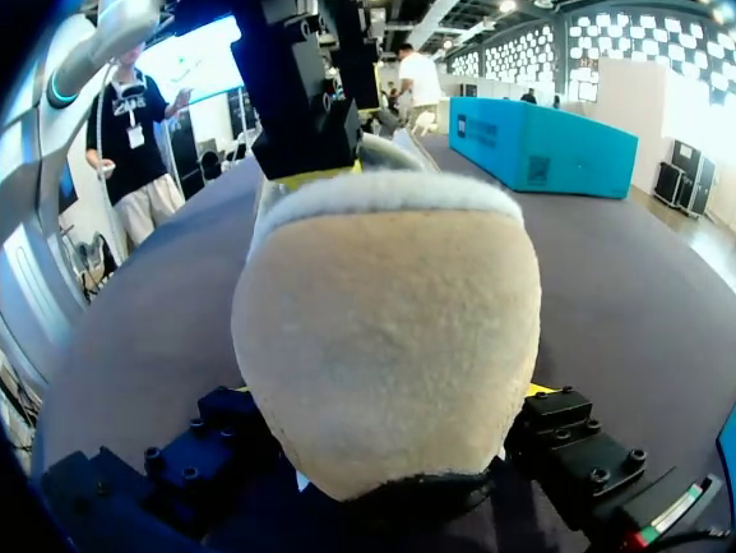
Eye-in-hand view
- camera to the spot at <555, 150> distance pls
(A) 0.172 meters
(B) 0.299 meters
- B
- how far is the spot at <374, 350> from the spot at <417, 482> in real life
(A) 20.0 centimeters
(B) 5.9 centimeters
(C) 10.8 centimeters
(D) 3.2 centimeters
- D
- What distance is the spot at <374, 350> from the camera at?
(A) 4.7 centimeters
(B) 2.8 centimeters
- A
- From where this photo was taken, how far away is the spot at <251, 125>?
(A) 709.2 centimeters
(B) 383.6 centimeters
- B
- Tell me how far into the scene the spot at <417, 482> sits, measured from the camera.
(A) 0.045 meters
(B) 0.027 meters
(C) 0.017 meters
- A
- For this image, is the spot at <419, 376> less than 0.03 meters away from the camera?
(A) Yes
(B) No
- B
